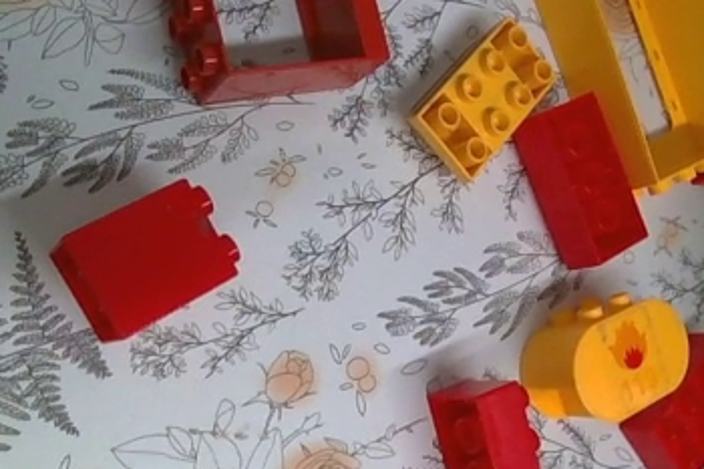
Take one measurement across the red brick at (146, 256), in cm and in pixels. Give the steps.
Real size ~ 3.1 cm
Opposite edges: (119, 207), (176, 309)
Size in the image = sqrt((176 - 119)**2 + (309 - 207)**2) = 117 px
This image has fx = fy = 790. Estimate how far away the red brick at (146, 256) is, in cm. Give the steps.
Distance from the camera = focal length * real size / size in the image = 790 * 3.1 / 117 = 20.9 cm
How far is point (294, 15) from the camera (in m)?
0.278
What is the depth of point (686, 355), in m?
0.313
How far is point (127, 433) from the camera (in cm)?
23.8
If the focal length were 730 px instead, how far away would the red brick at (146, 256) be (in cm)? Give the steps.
Distance from the camera = focal length * real size / size in the image = 730 * 3.1 / 117 = 19.3 cm
